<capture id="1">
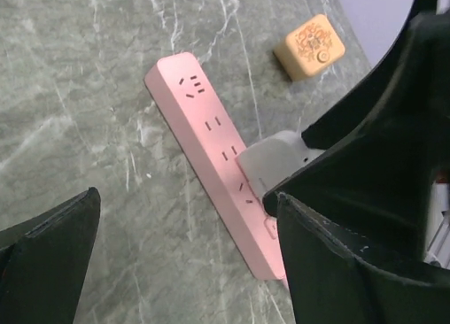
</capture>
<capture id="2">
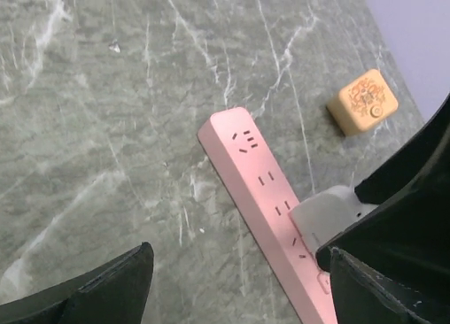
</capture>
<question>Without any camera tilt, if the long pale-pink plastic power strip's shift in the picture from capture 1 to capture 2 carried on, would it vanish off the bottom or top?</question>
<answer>Bottom</answer>
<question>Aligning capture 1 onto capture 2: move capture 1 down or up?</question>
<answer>Down</answer>
